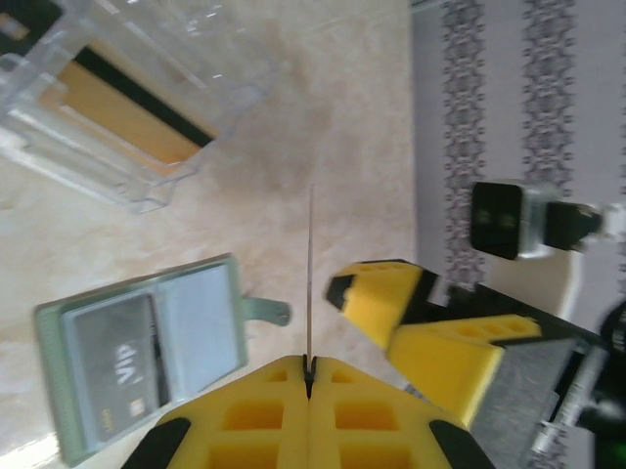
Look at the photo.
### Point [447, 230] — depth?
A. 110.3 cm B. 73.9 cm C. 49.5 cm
B

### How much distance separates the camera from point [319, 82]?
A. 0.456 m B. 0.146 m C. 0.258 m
A

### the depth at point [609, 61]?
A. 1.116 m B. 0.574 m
B

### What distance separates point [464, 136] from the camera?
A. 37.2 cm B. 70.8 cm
B

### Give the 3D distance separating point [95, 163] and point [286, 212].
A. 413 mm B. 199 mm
B

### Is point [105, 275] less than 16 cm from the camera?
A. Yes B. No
B

